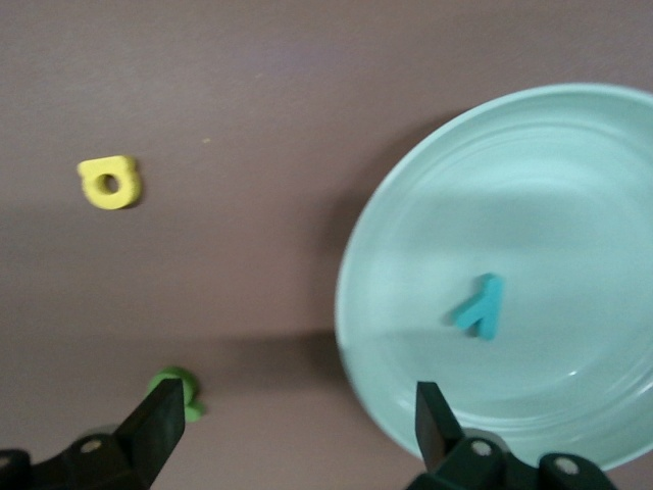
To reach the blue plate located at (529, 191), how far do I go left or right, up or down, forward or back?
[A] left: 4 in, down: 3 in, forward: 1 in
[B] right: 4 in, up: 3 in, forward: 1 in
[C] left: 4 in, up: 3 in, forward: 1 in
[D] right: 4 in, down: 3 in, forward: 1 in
B
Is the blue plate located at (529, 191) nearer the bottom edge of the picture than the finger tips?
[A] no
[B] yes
A
